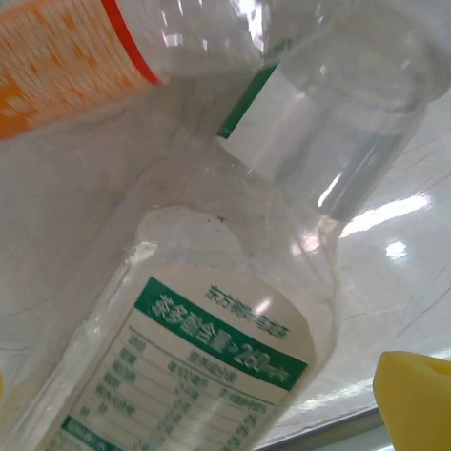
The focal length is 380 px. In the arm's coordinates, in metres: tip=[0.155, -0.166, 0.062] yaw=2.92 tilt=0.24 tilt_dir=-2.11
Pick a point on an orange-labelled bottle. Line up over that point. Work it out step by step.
Orange-labelled bottle: pixel (29, 57)
Going straight down, the gripper lands at: (176, 298)
Error right in the image: about -0.027 m
Error up in the image: about 0.070 m
Image right, in the arm's axes = (cos(yaw), sin(yaw)) = (cos(2.92), sin(2.92)) = (-0.976, 0.220)
Image up, in the arm's axes = (-sin(yaw), cos(yaw)) = (-0.220, -0.976)
Move = error right * image right + error up * image up = -0.027 * (-0.976, 0.220) + 0.070 * (-0.220, -0.976) = (0.011, -0.074) m
Goal = tip + move = (0.155, -0.166) + (0.011, -0.074) = (0.166, -0.240) m
Distance to move = sqrt(0.011^2 + (-0.074)^2) = 0.075 m
Lined up to begin with (within 0.02 m)? 0.075 >= 0.02, so no
